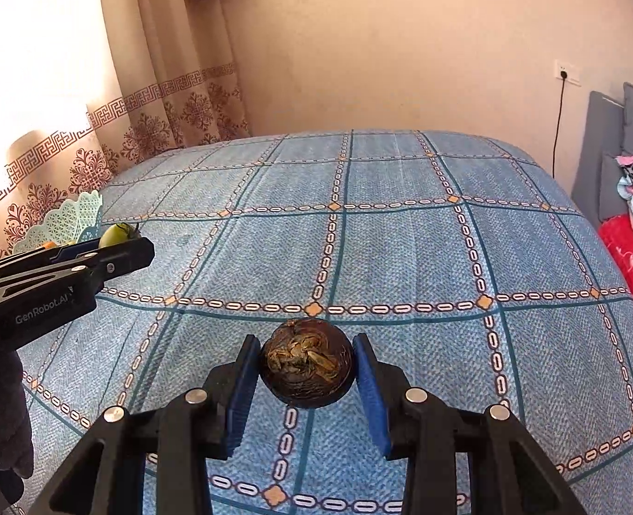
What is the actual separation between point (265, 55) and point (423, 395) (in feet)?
4.321

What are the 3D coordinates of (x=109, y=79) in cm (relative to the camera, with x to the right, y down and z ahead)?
(-49.8, -44.6, 45.7)

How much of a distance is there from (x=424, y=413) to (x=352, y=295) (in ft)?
0.472

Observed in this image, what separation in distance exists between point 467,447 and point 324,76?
1276mm

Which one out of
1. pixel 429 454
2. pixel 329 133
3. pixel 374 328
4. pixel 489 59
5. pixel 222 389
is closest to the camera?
pixel 429 454

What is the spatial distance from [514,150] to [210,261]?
0.476 meters

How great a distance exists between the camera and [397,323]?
18.5 cm

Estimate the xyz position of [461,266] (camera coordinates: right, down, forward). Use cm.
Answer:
(11.8, 0.6, 21.0)

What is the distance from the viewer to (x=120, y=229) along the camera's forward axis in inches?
5.86

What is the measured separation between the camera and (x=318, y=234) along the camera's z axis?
0.876ft

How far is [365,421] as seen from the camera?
14.0 centimetres

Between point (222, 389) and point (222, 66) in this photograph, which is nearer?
point (222, 389)

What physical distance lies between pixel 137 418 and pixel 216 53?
51.61 inches

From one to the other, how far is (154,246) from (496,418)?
331 millimetres

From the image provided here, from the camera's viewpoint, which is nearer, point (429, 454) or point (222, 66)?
point (429, 454)

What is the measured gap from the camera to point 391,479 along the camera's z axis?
0.111m

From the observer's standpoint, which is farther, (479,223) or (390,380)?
(479,223)

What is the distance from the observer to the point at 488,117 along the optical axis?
0.989m

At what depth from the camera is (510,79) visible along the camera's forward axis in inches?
33.04

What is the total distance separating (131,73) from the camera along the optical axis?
52.3 centimetres

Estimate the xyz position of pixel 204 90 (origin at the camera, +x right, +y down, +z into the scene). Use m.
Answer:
(-0.365, -0.565, 0.785)

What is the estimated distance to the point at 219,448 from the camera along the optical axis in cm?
5.9

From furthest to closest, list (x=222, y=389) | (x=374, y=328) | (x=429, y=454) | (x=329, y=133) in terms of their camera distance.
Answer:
(x=329, y=133) > (x=374, y=328) > (x=222, y=389) > (x=429, y=454)
